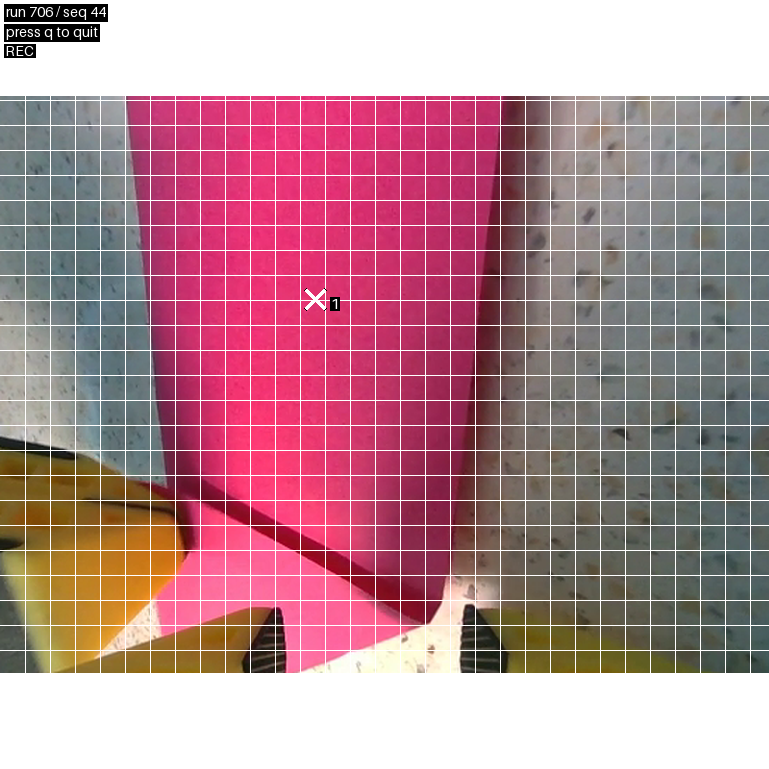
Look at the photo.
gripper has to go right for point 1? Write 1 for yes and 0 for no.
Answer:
0
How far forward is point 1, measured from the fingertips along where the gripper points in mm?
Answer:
38mm
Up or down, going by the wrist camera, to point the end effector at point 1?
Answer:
Up
